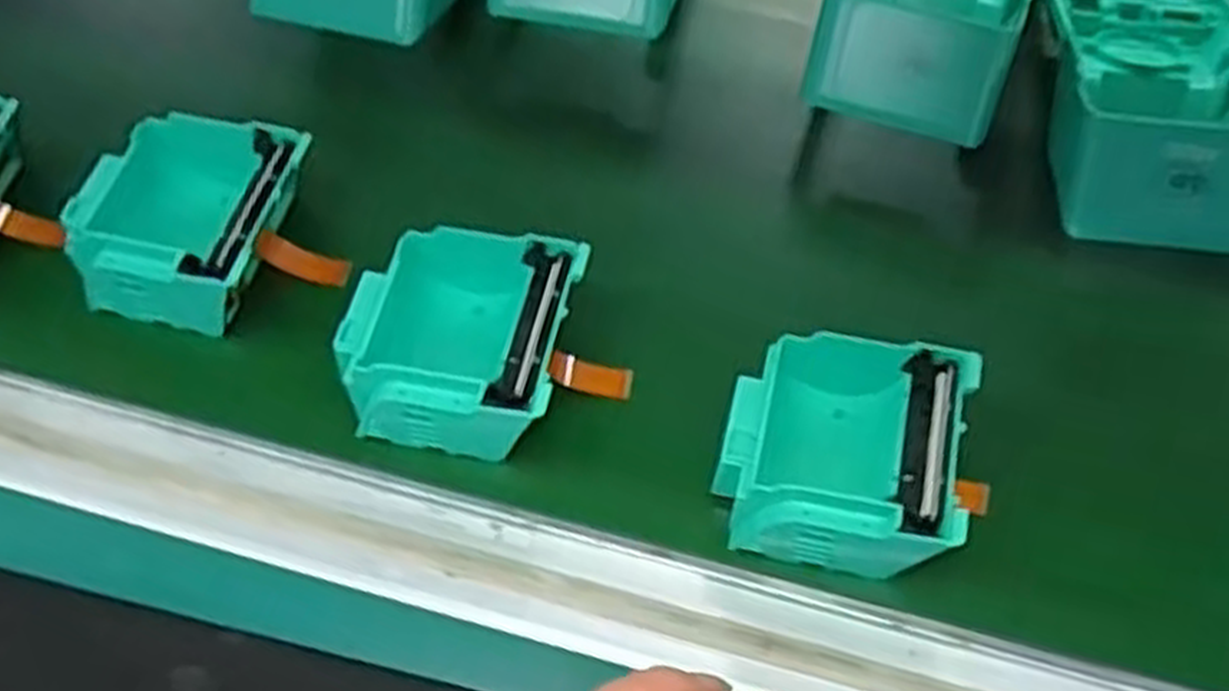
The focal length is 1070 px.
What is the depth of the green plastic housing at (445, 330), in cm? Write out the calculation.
Edges: (331, 346), (555, 346)
Real span ≈ 8.1 cm
Span in the image = 555 − 331 = 224 px
Distance from the camera = focal length × real span ÷ span in the image = 1070 × 8.1 ÷ 224 = 38.7 cm
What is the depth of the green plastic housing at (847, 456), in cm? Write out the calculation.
Edges: (717, 456), (959, 456)
Real span ≈ 8.3 cm
Span in the image = 959 − 717 = 242 px
Distance from the camera = focal length × real span ÷ span in the image = 1070 × 8.3 ÷ 242 = 36.7 cm
